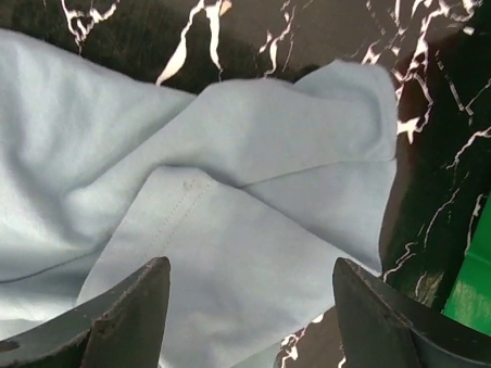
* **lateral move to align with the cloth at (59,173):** Left by 0.092 m.
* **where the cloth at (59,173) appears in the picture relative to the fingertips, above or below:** Above.
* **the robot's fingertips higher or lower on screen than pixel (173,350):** Higher.
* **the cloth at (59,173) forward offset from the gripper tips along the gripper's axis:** 0.064 m.
